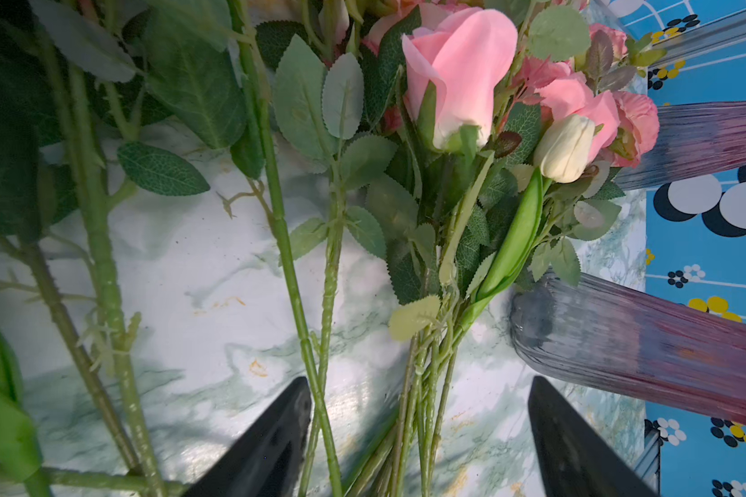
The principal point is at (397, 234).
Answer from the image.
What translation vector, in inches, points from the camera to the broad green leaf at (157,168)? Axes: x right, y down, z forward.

(-4.4, -0.8, 5.2)

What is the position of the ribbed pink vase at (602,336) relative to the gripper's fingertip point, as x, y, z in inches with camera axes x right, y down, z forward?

(6.8, 1.9, 7.2)

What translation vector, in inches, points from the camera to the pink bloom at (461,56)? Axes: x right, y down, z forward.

(0.9, -2.9, 5.7)

